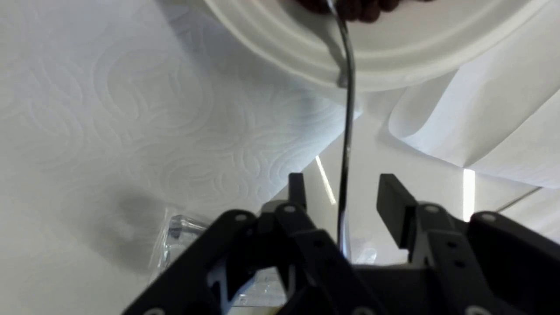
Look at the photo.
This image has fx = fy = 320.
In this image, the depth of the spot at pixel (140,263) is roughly 25.7 centimetres.
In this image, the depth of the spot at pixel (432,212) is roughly 12.3 centimetres.
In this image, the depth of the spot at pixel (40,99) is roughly 15.7 centimetres.
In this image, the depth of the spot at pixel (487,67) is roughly 19.0 centimetres.
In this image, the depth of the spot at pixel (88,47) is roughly 14.2 centimetres.
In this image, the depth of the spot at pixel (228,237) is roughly 10.6 centimetres.
